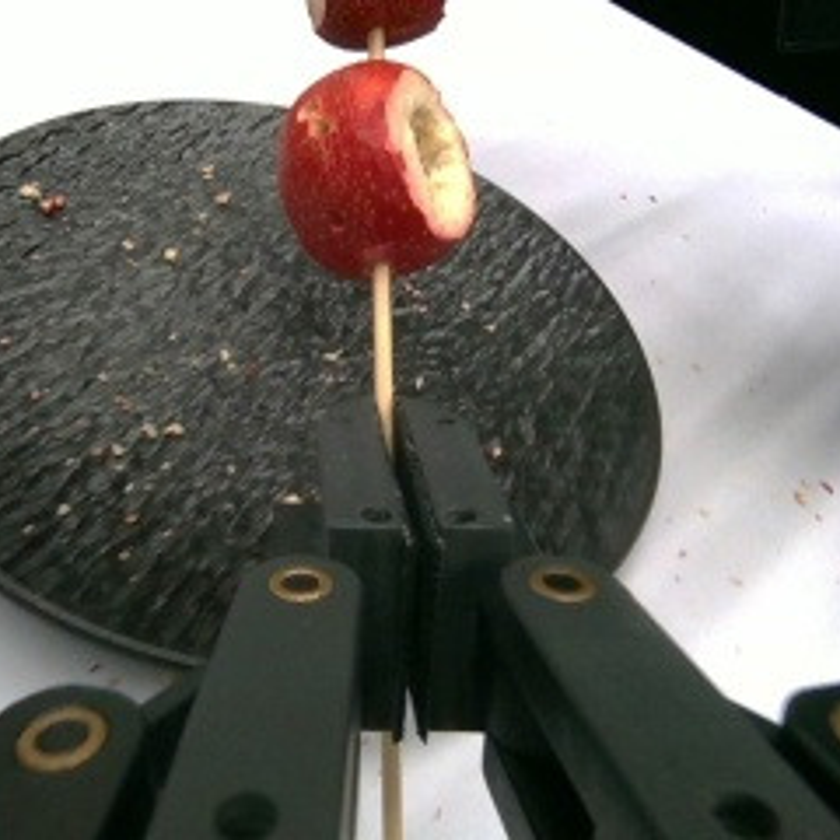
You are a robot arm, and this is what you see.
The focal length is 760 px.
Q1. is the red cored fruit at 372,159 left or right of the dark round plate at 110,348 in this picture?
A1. right

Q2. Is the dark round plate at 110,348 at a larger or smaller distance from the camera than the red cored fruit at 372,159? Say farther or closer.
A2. farther

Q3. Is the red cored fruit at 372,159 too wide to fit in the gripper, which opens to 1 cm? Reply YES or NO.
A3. YES

